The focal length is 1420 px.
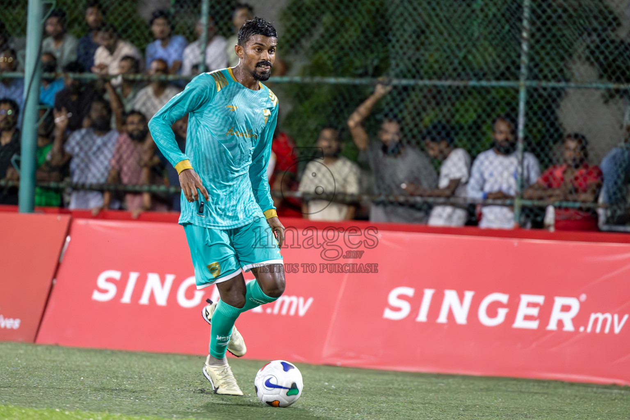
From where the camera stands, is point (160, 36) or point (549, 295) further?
point (160, 36)

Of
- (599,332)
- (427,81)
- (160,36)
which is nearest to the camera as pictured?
(599,332)

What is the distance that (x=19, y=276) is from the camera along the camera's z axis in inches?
526

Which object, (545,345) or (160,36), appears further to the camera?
(160,36)

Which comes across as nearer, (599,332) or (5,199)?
(599,332)

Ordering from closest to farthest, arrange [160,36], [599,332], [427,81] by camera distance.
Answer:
[599,332] → [427,81] → [160,36]

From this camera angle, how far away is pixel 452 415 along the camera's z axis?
27.2 ft

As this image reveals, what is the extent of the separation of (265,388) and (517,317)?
423 centimetres

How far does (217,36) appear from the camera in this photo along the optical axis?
16.6 metres

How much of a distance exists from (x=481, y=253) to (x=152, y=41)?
6580mm

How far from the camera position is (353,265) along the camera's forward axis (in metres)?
12.6

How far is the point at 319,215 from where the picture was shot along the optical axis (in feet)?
49.5

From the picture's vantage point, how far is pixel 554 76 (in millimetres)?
14977

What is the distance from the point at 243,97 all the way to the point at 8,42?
893 centimetres

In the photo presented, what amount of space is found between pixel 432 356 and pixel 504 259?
1.07 m

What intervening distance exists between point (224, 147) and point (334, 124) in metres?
8.02

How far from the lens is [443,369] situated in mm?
11844

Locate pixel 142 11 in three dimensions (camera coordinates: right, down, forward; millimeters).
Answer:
(-2294, -2650, 18922)

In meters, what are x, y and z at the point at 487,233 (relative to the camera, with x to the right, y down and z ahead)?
(1.66, 0.23, 13.59)

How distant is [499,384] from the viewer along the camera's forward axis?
1098 centimetres

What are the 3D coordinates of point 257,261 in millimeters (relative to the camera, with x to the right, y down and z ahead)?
(-349, 317, 8656)

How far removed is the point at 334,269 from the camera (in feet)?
41.9

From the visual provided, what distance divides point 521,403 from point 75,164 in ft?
26.5
